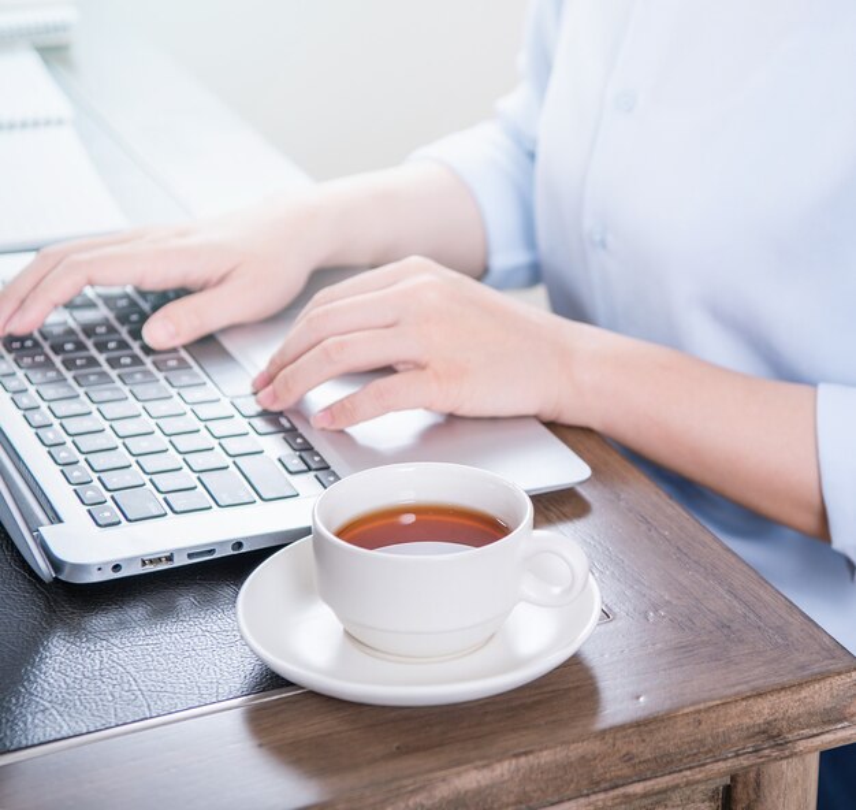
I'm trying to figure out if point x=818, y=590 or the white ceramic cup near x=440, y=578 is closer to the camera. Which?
the white ceramic cup near x=440, y=578
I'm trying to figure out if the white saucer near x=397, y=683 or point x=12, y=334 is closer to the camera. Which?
the white saucer near x=397, y=683
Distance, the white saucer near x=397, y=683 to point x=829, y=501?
31.8 cm
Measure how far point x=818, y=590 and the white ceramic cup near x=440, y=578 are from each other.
40.7 cm
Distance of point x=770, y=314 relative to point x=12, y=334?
41.8 cm
